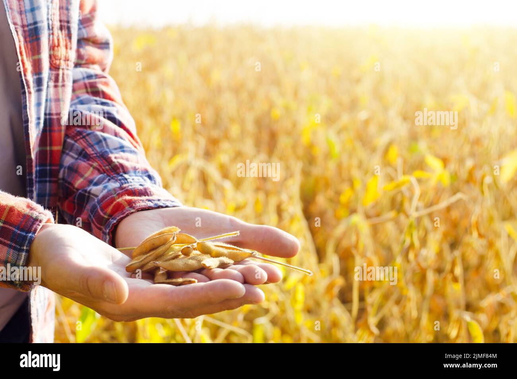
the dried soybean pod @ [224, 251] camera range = 60.8 cm.
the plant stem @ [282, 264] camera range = 55.9 cm.
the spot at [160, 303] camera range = 51.4 cm.
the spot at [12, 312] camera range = 63.3 cm.
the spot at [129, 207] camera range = 60.8 cm.
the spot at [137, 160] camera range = 64.1 cm.
